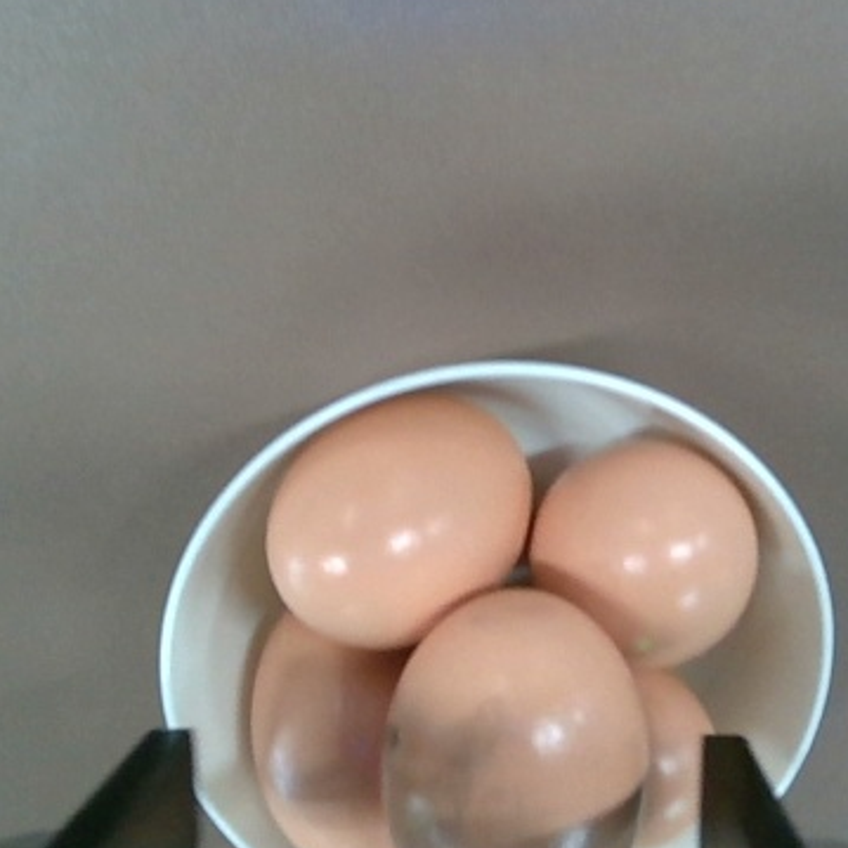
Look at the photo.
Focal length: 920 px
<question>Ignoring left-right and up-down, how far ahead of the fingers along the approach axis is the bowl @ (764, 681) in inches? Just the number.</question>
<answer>0.7</answer>
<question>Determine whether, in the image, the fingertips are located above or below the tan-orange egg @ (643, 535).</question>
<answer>below</answer>
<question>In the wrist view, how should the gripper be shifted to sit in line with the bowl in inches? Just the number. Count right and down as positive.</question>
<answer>[+2.4, -0.3]</answer>
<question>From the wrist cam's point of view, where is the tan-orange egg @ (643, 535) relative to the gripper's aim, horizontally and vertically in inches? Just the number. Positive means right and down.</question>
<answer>[+1.3, -1.6]</answer>
